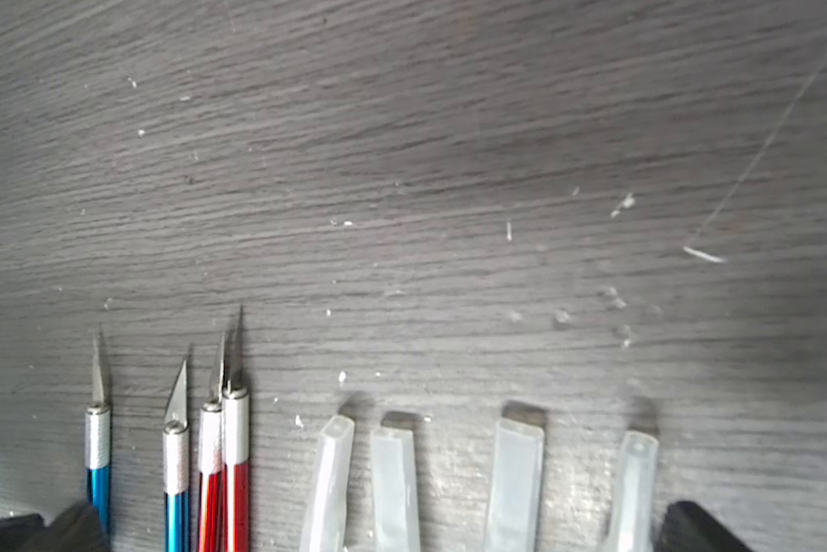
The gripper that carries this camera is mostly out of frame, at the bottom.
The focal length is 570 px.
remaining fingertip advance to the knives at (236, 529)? Something like 58 millimetres.
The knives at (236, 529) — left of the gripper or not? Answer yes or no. yes
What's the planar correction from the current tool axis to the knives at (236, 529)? Go 52 millimetres left and 81 millimetres down.
